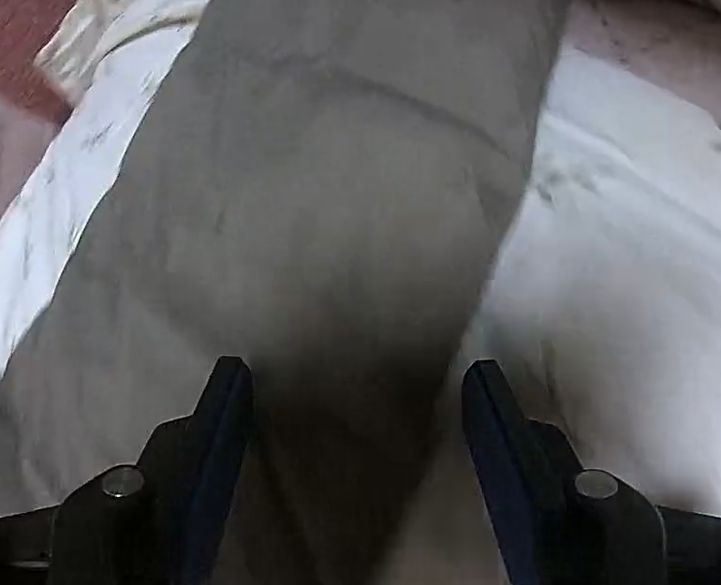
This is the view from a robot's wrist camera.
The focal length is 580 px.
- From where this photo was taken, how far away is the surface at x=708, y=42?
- Approx. 11.3 cm
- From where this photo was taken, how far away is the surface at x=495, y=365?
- Approx. 11.2 cm
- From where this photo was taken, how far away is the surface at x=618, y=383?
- Approx. 10.6 cm
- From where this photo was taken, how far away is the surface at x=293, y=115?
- Approx. 15.8 cm
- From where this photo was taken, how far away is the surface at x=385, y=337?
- Approx. 13.3 cm
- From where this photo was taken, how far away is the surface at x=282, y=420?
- Approx. 13.8 cm
